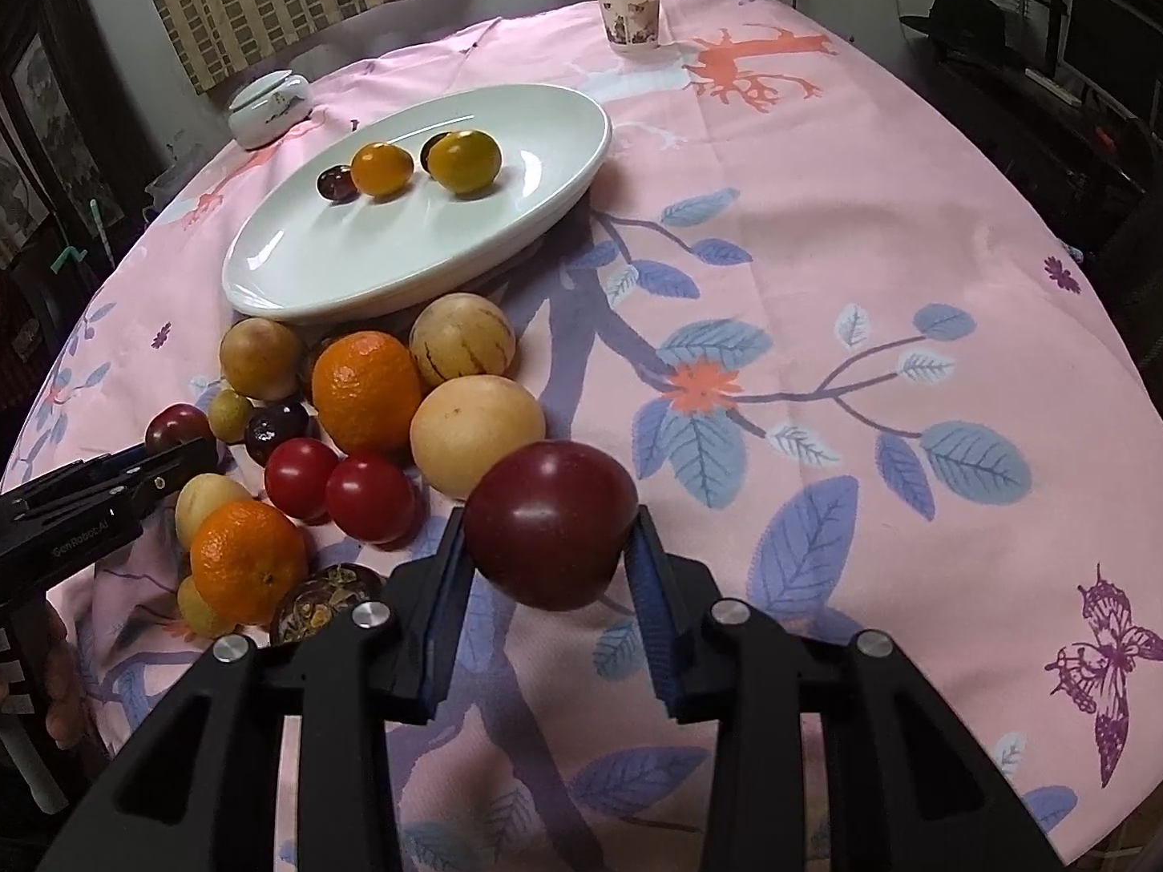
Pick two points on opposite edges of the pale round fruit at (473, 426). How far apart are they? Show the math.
True span ≈ 4.4 cm
Opposite edges: (418, 469), (523, 387)
Span in pixels = √((523 − 418)² + (469 − 387)²) = 133 px
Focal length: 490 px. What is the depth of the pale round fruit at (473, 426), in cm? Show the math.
Depth = focal length × true span / span in pixels = 490 × 4.4 / 133 = 16.2 cm
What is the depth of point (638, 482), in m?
0.155
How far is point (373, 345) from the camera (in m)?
0.167
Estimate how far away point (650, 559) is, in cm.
9.8
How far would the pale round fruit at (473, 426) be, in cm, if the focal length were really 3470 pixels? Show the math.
Depth = focal length × true span / span in pixels = 3470 × 4.4 / 133 = 114.8 cm
